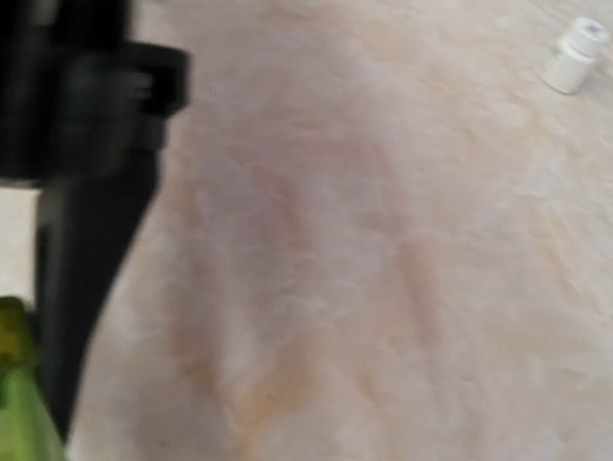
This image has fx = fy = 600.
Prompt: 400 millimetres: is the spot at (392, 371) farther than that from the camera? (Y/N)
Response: N

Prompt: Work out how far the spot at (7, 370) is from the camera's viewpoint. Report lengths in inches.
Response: 5.4

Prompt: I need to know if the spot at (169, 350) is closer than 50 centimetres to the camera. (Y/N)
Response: Y

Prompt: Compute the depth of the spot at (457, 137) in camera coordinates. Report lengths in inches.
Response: 14.2

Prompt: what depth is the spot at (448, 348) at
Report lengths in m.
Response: 0.277

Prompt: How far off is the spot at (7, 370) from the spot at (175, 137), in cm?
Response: 20.7

